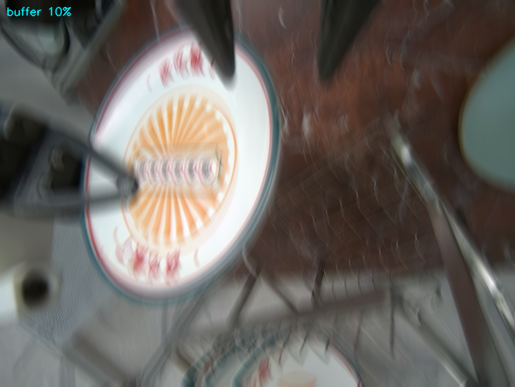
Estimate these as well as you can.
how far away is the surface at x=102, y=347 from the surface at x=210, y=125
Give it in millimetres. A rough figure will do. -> 722 millimetres.
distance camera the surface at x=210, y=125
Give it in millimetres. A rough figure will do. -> 158 millimetres.
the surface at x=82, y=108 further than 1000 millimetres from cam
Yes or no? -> No.
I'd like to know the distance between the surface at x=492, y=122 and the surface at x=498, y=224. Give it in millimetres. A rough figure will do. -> 174 millimetres.
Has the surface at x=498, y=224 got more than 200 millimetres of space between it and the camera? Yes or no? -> Yes.
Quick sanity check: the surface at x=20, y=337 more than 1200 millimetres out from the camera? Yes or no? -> No.
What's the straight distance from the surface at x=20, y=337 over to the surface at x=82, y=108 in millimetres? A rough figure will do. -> 561 millimetres.
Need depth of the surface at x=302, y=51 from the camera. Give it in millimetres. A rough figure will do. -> 345 millimetres.
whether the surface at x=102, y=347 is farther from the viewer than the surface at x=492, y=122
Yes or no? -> Yes.
